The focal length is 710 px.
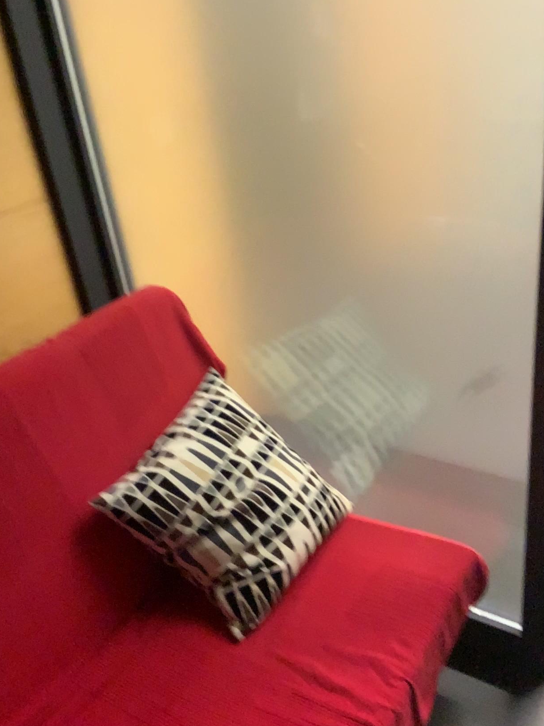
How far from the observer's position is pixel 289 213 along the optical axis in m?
1.72

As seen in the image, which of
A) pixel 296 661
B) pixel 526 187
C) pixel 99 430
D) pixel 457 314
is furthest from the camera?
pixel 457 314

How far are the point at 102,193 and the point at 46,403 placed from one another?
63 cm

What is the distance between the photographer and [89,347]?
1.45 m

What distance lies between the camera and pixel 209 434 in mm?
1511

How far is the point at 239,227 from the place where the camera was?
172 cm

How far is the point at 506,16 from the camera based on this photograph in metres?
1.06

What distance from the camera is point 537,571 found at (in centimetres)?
145

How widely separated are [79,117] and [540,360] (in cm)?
114

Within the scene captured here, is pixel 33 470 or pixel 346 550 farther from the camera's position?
pixel 346 550

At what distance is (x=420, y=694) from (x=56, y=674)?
676 mm

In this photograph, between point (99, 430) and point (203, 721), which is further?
point (99, 430)

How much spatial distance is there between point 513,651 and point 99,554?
36.7 inches

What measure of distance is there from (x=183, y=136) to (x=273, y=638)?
3.69ft

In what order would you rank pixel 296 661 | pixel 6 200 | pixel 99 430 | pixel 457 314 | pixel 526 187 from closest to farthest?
pixel 526 187 < pixel 296 661 < pixel 99 430 < pixel 6 200 < pixel 457 314

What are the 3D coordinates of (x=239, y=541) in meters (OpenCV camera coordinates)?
(-0.06, 0.35, 1.40)

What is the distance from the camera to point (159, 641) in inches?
53.6

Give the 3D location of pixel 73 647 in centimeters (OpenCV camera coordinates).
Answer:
(-37, 53, 135)

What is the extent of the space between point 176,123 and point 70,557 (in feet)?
3.28

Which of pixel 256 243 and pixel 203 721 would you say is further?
pixel 256 243

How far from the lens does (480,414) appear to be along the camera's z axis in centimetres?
203

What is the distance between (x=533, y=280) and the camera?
1163mm

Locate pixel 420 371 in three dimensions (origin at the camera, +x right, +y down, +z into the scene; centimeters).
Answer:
(37, 2, 176)
